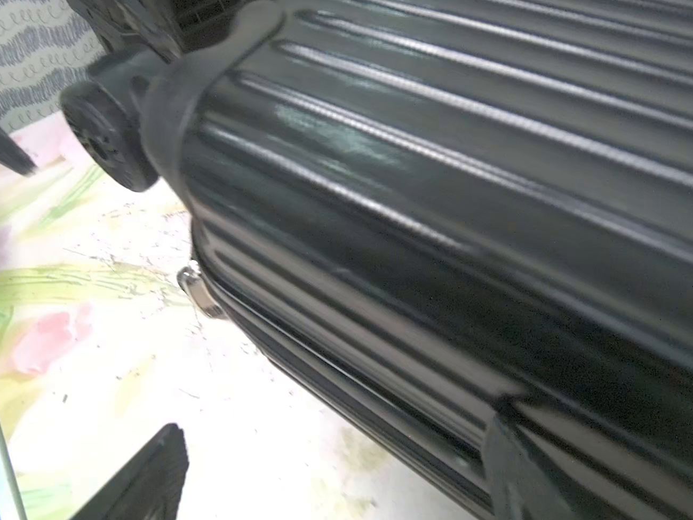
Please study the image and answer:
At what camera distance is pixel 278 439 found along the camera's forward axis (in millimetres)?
266

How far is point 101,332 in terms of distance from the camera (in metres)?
0.307

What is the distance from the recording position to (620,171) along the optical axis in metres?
0.079

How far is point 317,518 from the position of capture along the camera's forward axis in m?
0.243

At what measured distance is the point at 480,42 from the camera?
0.101 meters

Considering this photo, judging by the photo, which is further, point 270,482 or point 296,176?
point 270,482

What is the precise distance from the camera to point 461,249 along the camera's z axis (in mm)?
79

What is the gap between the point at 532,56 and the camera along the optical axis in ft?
0.316

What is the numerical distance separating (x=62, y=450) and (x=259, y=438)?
5.67 inches

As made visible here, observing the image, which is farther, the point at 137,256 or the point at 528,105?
the point at 137,256

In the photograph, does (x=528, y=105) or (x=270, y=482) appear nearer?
(x=528, y=105)

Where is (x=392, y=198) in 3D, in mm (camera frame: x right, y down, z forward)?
(11, -14, 84)

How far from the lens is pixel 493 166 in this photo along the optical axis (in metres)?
0.083

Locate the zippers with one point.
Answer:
(379, 399)

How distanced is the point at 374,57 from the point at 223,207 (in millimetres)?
62

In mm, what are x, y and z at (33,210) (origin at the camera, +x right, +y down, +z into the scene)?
(-349, -52, 381)

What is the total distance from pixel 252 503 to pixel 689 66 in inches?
11.43

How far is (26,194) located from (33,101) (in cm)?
17.2
